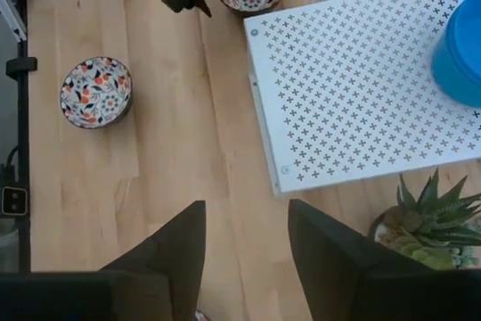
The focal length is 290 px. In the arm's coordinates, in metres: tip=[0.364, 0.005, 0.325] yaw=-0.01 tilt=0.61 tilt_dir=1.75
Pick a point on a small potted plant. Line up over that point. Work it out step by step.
Small potted plant: at (431, 227)
Spot straight below the gripper: (258, 226)
Gap right in the image ~ 0.192 m
Gap up in the image ~ -0.004 m
Image right, in the arm's axes = (cos(yaw), sin(yaw)) = (cos(-0.01), sin(-0.01)) = (1.000, -0.010)
Image up, in the arm's axes = (-sin(yaw), cos(yaw)) = (0.010, 1.000)
Move = gap right * image right + gap up * image up = 0.192 * (1.000, -0.010) + (-0.004) * (0.010, 1.000) = (0.192, -0.006) m
Target = tip + move = (0.364, 0.005) + (0.192, -0.006) = (0.556, -0.001) m
Distance to move = sqrt(0.192**2 + (-0.006)**2) = 0.192 m
Lined up before moving (within 0.02 m)? 0.192 >= 0.02, so no
